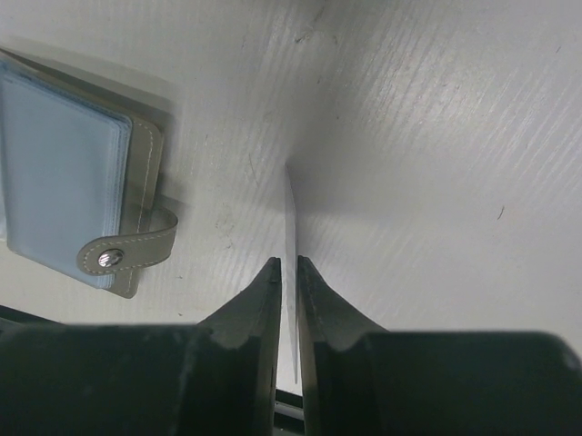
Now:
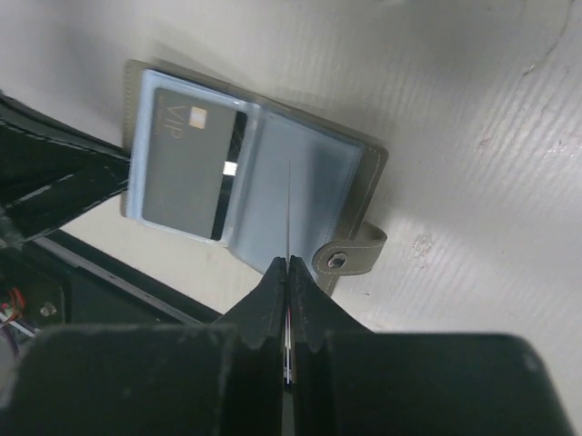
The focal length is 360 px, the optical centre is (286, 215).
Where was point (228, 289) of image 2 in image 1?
[29, 285]
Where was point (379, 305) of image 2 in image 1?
[195, 287]
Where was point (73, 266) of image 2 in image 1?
out of view
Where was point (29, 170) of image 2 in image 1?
moved
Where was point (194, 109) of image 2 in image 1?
out of view
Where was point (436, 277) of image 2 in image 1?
[244, 255]
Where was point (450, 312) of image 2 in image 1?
hidden
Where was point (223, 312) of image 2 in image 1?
[30, 311]
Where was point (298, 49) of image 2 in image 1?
out of view
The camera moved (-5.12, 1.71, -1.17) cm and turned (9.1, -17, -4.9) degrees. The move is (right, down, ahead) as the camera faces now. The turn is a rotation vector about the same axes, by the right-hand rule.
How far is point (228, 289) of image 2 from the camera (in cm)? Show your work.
In image 1: (29, 285)
Lens distortion: small
Without the rotation = (29, 285) rotated by (-9.1, 17, 4.9) degrees = (153, 316)
Disparity in x = 153 − 228 = -75 px
Pixels from centre = 153 − 286 = -133 px
Depth = (focal length × move right − pixels from centre × move ahead) / disparity = (360 × (-5.12) − (-133) × (-1.17)) / (-75) = (-1843.2 − 155.61) / (-75) = -1998.81 / (-75) = 26.7 cm
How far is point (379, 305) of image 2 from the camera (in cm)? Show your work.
In image 1: (195, 287)
Lens distortion: small
Without the rotation = (195, 287) rotated by (-9.1, 17, 4.9) degrees = (294, 342)
Disparity in x = 294 − 379 = -85 px
Pixels from centre = 294 − 286 = 8 px
Depth = (focal length × move right − pixels from centre × move ahead) / disparity = (360 × (-5.12) − 8 × (-1.17)) / (-85) = (-1843.2 − (-9.36)) / (-85) = -1833.84 / (-85) = 21.6 cm
